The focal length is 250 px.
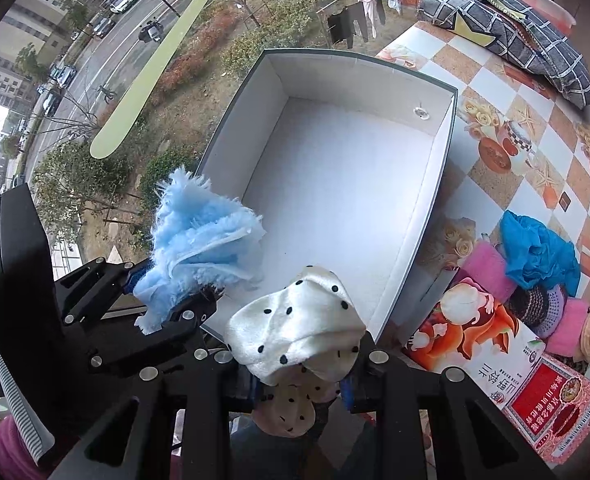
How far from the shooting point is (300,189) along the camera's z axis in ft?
0.965

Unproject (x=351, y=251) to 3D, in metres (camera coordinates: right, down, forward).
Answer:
(0.062, 0.013, 0.271)

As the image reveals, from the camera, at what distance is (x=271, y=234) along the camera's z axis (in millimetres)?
300

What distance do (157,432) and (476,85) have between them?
440mm

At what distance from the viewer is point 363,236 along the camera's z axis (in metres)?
0.269

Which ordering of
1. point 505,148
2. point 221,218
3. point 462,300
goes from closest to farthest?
point 221,218
point 462,300
point 505,148

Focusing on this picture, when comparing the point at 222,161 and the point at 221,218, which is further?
the point at 222,161

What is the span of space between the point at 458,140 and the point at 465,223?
0.343 ft

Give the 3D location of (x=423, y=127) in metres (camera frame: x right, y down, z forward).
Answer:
(0.148, -0.133, 0.246)

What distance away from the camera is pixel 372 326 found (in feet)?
0.753

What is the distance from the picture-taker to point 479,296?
17.5 centimetres

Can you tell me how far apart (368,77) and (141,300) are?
0.280 meters

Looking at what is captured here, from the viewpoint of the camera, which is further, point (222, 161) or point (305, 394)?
point (222, 161)

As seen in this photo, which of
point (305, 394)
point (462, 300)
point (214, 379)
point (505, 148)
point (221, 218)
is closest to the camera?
point (214, 379)

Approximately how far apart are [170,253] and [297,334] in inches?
3.78

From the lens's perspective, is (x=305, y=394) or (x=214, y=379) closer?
(x=214, y=379)

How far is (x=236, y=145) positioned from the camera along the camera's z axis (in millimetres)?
256

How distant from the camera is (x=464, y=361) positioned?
16.9cm

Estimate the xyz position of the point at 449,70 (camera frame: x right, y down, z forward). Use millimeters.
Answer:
(216, -242, 246)

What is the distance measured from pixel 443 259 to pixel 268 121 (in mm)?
265

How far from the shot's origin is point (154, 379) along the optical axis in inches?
2.48

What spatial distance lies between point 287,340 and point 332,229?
21.7cm

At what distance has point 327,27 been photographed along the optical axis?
4.052ft
